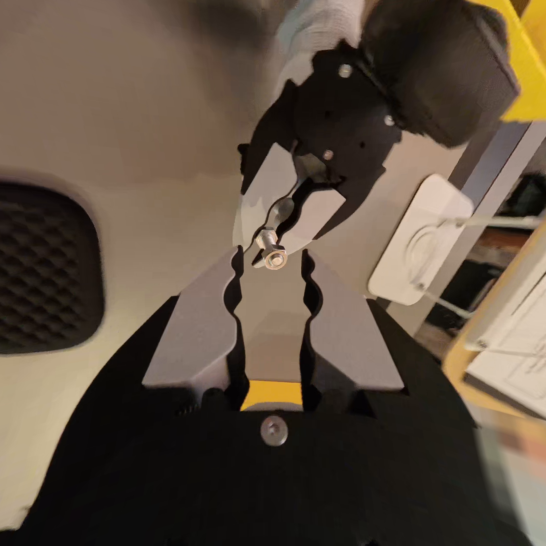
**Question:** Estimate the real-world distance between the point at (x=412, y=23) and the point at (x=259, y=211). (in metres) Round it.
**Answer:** 0.12 m.

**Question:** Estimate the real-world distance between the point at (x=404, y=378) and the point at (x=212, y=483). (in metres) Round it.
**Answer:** 0.05 m.

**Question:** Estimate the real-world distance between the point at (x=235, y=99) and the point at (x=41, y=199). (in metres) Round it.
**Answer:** 0.21 m.

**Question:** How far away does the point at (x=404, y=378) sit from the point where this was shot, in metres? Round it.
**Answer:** 0.06 m.

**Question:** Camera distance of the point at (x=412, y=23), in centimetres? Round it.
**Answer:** 7 cm.

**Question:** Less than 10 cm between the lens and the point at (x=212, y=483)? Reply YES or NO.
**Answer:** YES.

